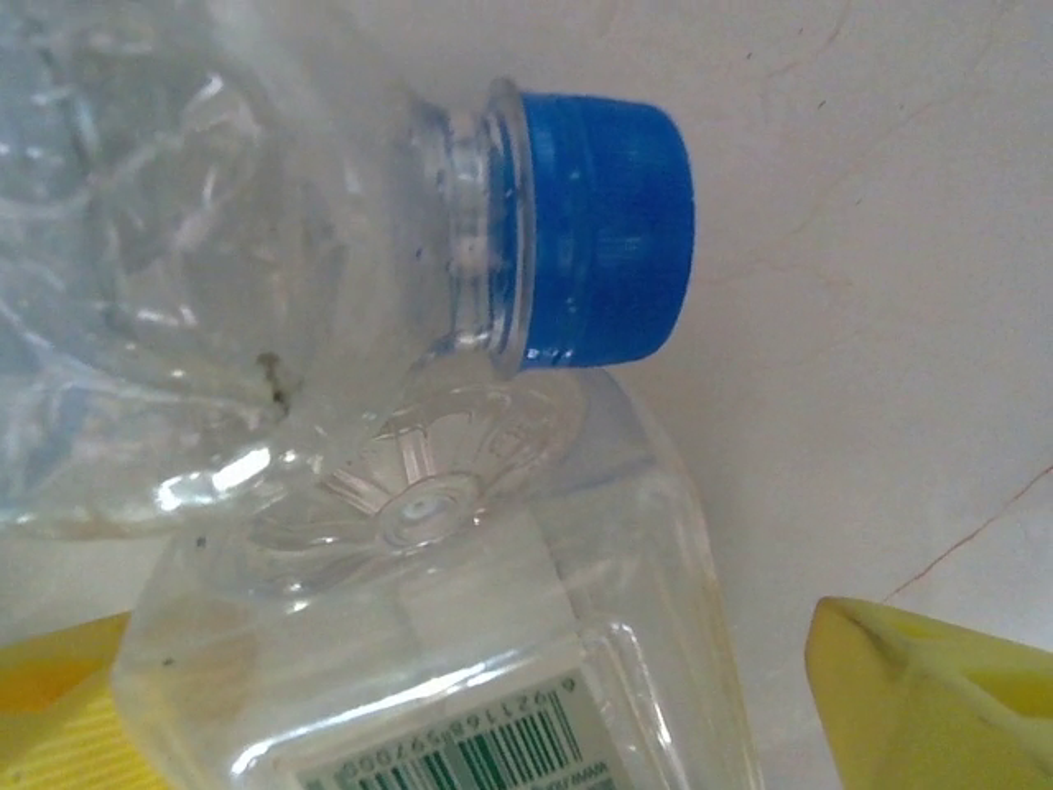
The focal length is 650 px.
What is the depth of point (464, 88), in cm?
8.9
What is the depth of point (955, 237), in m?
0.107
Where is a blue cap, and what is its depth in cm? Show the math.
Location: (612, 171)
Endpoints: (607, 99), (607, 364)
Apparent span = 364 − 99 = 265 px
Physical span ≈ 2.7 cm
Distance from the camera = focal length × physical span / apparent span = 650 × 2.7 / 265 = 6.6 cm
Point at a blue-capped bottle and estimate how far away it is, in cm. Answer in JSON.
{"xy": [247, 229], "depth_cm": 6.9}
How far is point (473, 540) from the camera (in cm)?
10.1
